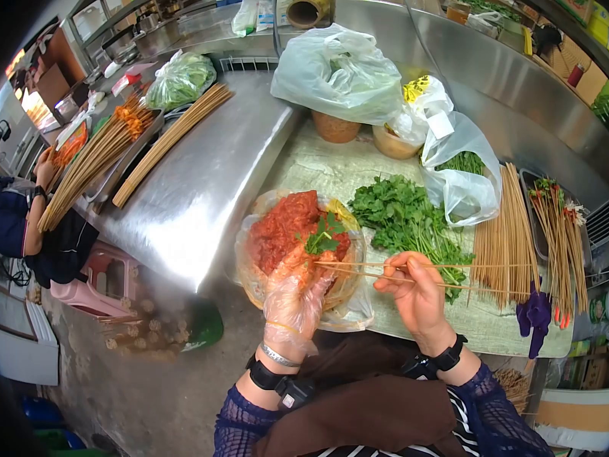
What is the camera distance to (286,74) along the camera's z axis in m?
0.388

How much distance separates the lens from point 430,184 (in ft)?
1.533

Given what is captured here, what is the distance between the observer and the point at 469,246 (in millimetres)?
421

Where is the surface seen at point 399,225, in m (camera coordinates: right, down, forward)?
(0.176, -0.006, 0.410)

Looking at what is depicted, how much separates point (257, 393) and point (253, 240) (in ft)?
0.809

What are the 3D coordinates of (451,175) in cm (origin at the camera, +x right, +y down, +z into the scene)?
(30.3, -11.3, 40.6)

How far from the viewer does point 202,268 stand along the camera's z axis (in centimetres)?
32.7

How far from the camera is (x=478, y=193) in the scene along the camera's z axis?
367 mm

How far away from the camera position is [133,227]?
0.371 m

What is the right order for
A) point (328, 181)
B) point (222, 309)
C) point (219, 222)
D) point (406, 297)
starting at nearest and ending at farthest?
point (406, 297) < point (219, 222) < point (328, 181) < point (222, 309)

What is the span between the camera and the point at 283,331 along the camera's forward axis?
260 mm

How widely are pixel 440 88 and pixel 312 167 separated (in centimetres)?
36.1

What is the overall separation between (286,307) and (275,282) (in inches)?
1.68

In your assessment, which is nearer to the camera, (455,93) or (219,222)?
(219,222)

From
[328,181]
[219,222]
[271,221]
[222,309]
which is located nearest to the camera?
[219,222]

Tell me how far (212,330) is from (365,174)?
883mm

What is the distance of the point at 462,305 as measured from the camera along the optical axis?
0.373 m

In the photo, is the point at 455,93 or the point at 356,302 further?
the point at 455,93

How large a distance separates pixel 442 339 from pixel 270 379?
240 millimetres

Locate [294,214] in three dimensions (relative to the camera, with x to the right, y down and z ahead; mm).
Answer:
(-17, -24, 393)

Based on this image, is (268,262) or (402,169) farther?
(402,169)

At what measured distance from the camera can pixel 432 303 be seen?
253 mm

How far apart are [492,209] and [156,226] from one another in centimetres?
65.4
